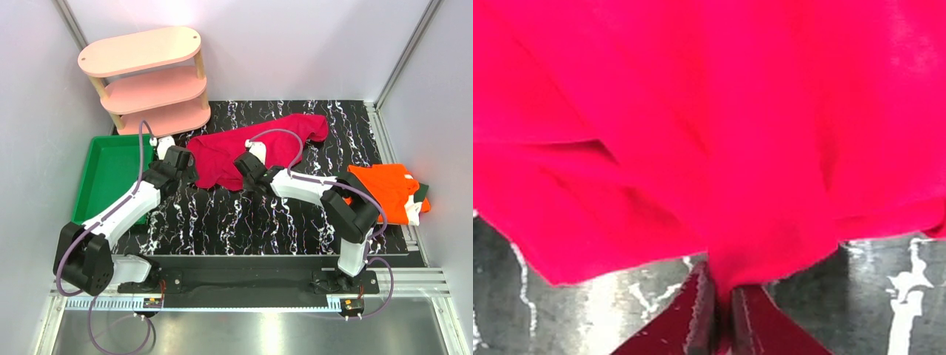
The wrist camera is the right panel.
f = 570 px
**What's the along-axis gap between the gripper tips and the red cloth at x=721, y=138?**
3 centimetres

